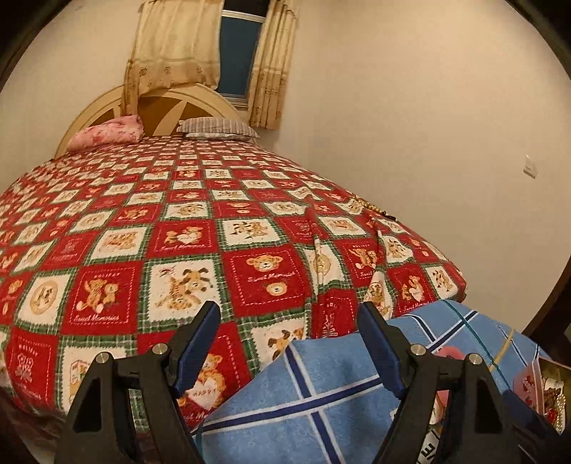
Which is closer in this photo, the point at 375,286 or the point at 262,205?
the point at 375,286

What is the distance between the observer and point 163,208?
13.58 inches

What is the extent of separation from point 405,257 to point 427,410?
1.097ft

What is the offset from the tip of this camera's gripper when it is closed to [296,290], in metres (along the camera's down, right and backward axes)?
(0.012, 0.010, -0.104)

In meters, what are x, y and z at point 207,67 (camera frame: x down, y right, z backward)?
(-1.528, -0.685, -1.311)

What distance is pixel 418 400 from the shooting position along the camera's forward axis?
46 millimetres

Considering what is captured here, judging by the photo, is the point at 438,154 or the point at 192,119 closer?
the point at 438,154

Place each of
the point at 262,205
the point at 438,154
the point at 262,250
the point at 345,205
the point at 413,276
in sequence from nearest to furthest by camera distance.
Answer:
the point at 262,250
the point at 413,276
the point at 262,205
the point at 345,205
the point at 438,154

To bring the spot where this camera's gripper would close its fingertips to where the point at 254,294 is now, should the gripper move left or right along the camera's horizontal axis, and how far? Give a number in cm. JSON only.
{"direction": "left", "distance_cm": 3.3}

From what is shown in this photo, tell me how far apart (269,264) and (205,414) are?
177mm

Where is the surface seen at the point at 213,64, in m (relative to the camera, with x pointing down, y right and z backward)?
(-1.576, -0.644, -1.324)

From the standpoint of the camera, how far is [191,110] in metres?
1.449

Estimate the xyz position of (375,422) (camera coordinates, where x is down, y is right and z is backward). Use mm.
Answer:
(125, 62, -109)

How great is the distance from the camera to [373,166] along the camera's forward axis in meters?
1.512

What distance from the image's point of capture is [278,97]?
1.671 metres

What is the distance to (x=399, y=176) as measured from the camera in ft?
4.335

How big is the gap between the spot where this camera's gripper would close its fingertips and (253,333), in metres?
0.073

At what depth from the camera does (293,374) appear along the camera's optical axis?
0.427 feet

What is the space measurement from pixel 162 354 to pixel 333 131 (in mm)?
2099

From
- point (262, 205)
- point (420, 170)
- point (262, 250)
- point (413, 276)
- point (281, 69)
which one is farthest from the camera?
point (281, 69)

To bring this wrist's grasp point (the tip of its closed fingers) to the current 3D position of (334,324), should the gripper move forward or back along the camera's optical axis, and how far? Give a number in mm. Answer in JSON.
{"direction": "forward", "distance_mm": 81}

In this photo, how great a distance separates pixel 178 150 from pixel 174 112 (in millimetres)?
860

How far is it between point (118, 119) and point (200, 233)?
159.0cm

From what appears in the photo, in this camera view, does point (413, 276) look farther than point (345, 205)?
No

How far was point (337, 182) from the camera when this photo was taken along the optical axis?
1.871 m

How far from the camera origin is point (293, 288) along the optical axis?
0.776 ft
